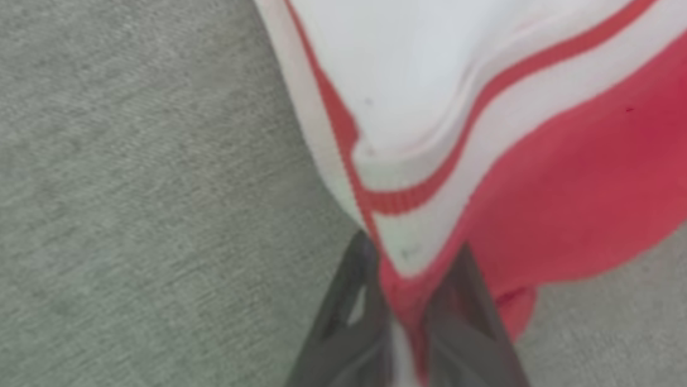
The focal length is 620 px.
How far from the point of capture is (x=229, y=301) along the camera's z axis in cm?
14.0

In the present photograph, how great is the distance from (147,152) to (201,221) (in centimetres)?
1.9

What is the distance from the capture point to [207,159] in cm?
13.8

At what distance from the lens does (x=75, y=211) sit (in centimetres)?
13.8

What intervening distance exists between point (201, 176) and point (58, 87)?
0.113 ft

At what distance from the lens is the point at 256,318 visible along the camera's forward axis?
14.1cm

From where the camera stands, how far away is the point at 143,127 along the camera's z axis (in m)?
0.138

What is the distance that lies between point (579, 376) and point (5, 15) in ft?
0.507

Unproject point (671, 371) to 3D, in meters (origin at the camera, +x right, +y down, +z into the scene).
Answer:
(0.086, 0.047, 0.151)

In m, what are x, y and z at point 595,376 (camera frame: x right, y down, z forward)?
(0.064, 0.047, 0.149)

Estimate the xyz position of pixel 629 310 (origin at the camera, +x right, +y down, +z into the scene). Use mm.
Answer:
(73, 30, 148)

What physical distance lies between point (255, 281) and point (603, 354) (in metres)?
0.088

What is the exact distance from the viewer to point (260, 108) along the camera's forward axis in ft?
0.455

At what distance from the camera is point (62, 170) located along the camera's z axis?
138 millimetres

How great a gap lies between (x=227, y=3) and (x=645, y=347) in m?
0.132

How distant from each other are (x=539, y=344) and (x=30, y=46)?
5.22 inches

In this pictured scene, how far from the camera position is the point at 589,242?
5.26 inches

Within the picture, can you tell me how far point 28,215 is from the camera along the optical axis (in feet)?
0.451
